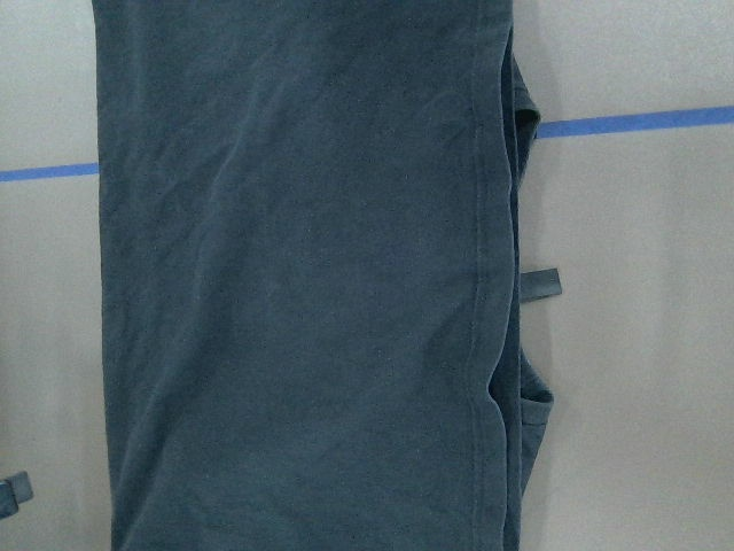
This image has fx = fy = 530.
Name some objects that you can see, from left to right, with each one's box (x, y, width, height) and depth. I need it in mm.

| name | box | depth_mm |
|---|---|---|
| blue tape strip | [0, 163, 99, 18] | 487 |
| dark blue folded cloth | [93, 0, 460, 551] | 386 |
| blue tape strip | [536, 106, 198, 33] | 297 |

